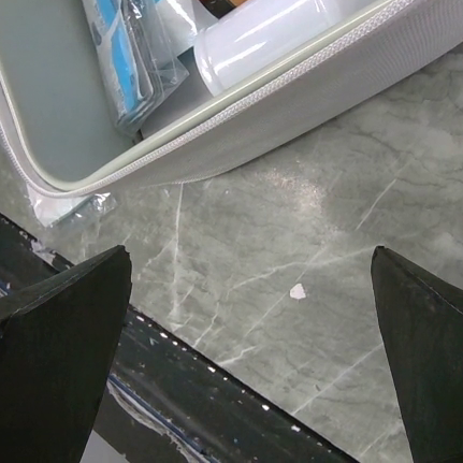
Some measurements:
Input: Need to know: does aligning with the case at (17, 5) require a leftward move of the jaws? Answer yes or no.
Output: yes
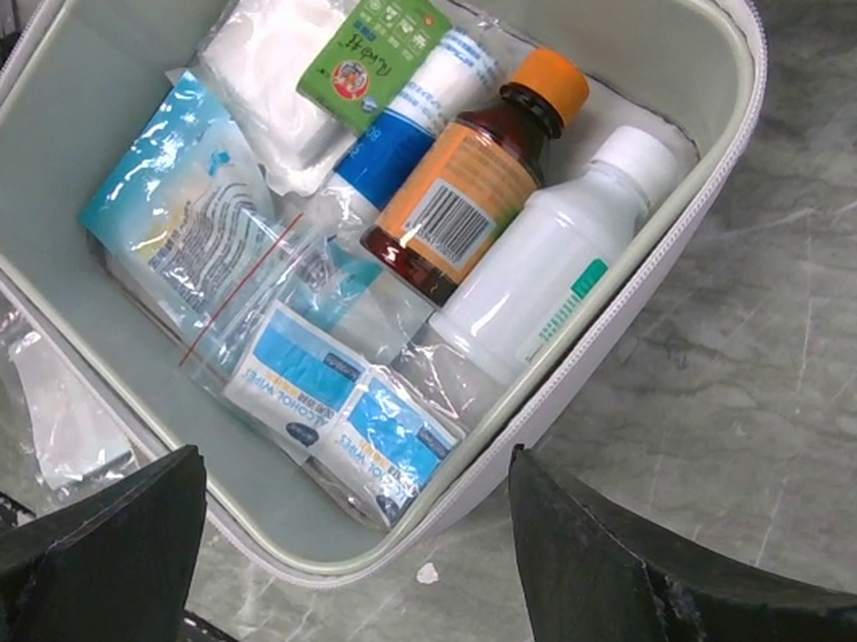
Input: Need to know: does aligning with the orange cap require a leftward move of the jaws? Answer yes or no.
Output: no
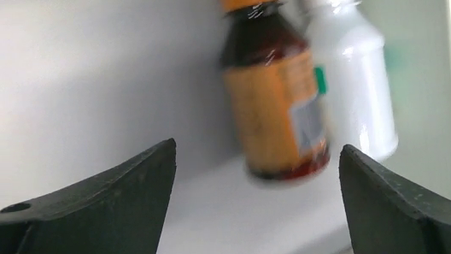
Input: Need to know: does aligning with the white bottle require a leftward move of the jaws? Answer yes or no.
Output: no
